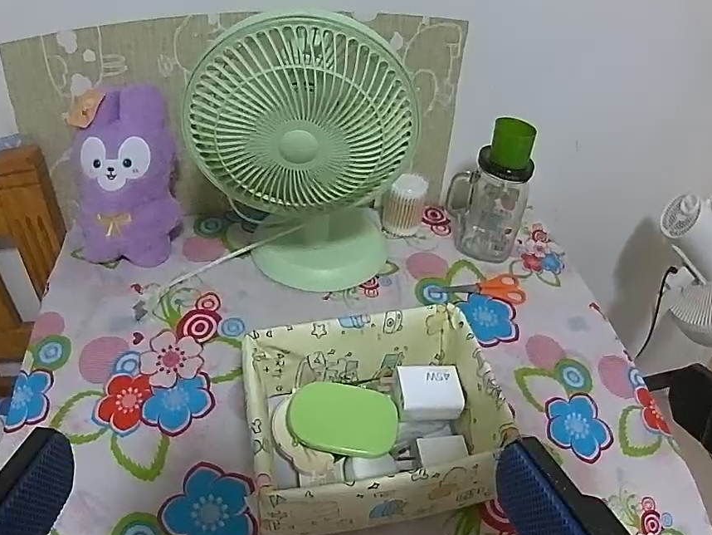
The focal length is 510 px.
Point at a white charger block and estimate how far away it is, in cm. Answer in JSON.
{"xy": [426, 390], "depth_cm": 41.9}
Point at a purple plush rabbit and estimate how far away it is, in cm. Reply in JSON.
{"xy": [124, 180], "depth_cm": 57.4}
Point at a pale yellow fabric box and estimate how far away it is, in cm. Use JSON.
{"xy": [385, 500], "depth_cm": 34.2}
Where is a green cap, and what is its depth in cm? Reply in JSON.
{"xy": [513, 143], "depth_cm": 53.3}
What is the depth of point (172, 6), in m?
0.53
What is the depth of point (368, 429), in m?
0.40
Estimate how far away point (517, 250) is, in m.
0.66
